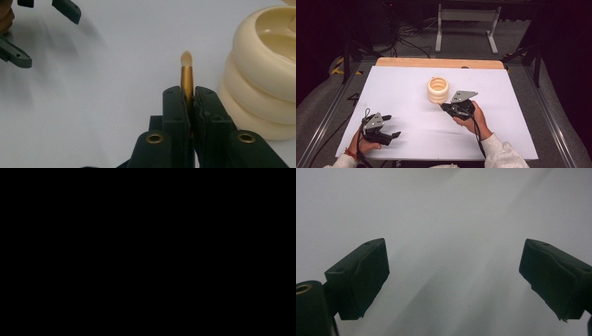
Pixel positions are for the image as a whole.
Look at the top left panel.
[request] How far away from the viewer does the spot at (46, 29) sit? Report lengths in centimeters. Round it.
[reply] 35
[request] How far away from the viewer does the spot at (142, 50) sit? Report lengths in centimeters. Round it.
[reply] 30
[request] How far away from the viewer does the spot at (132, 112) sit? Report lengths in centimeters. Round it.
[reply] 24
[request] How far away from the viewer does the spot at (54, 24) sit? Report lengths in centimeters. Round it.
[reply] 36
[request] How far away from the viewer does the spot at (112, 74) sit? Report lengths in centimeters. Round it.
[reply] 28
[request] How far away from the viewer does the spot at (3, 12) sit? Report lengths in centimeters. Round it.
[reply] 28
